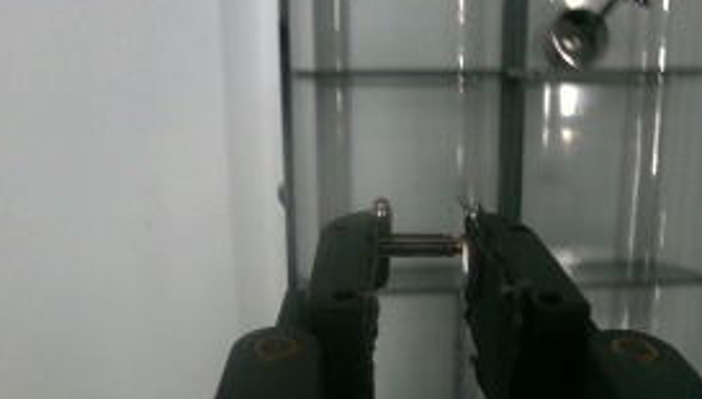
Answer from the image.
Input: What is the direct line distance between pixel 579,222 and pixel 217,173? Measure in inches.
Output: approximately 4.5 inches
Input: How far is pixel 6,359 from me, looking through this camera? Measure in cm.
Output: approximately 17.9 centimeters
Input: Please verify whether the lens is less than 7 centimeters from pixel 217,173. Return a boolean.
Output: false
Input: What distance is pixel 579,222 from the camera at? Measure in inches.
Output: approximately 7.0 inches
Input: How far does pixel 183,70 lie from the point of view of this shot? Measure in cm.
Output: approximately 16.9 centimeters
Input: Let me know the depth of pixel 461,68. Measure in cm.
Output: approximately 17.0 centimeters
